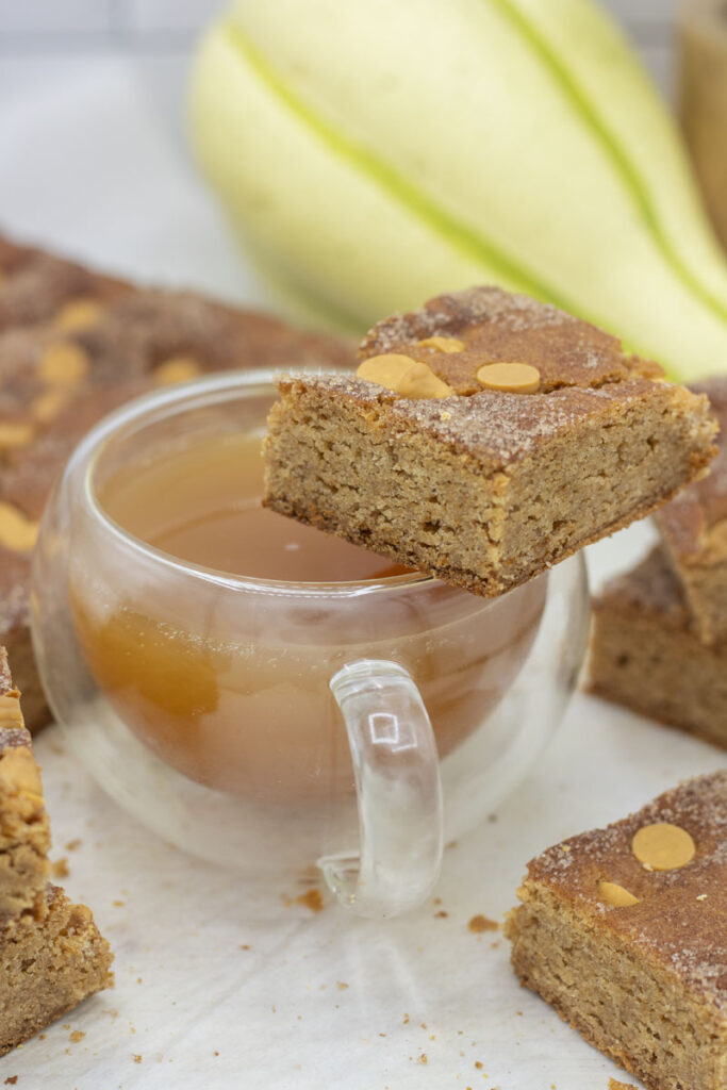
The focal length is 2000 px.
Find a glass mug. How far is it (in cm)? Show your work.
Pixel: (285, 673)
Opposite edges: (42, 538), (504, 795)
Size in the image = √((504 − 42)² + (795 − 538)²) = 529 px
Actual size ≈ 8.2 cm
Distance = focal length × actual size / size in the image = 2000 × 8.2 / 529 = 31.0 cm
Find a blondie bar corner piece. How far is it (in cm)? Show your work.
Pixel: (484, 442)
Opposite edges: (268, 455), (713, 425)
Size in the image = √((713 − 268)² + (455 − 425)²) = 446 px
Actual size ≈ 6.6 cm
Distance = focal length × actual size / size in the image = 2000 × 6.6 / 446 = 29.6 cm
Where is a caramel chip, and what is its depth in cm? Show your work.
Pixel: (403, 376)
Opposite edges: (361, 363), (452, 392)
Size in the image = √((452 − 361)² + (392 − 363)²) = 96 px
Actual size ≈ 1.4 cm
Distance = focal length × actual size / size in the image = 2000 × 1.4 / 96 = 29.2 cm
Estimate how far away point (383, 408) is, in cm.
28.9
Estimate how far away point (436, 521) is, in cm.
29.1
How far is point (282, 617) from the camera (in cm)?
29.7
